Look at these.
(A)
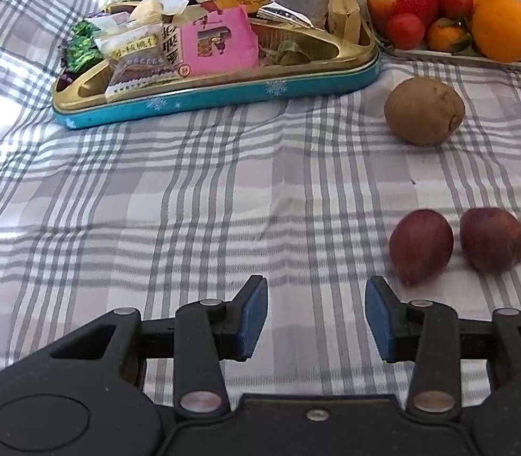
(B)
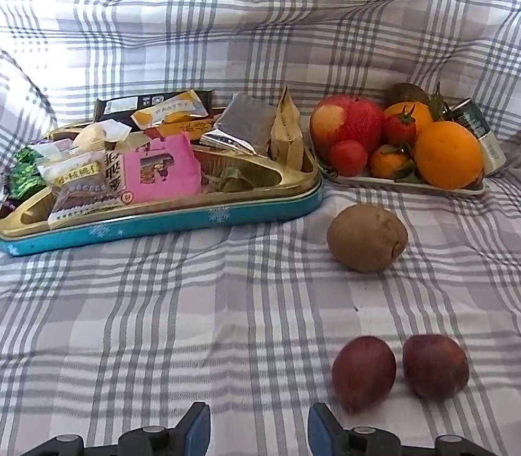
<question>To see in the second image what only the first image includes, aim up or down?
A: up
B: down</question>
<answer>B</answer>
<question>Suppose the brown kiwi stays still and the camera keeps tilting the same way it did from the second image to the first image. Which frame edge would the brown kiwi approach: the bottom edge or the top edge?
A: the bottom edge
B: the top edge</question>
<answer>B</answer>
